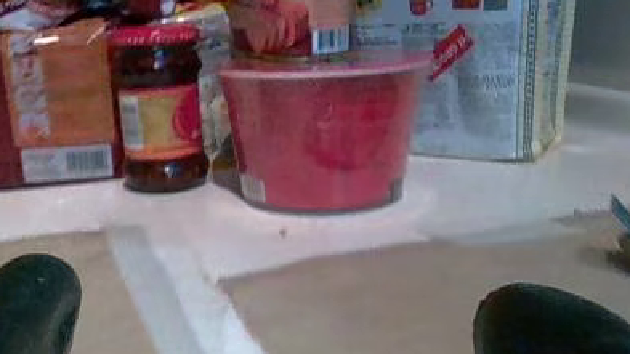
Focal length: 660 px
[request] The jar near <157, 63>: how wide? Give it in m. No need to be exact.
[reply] 0.05
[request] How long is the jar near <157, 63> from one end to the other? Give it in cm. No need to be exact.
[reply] 11
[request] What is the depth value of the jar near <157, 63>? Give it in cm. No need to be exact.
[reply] 41
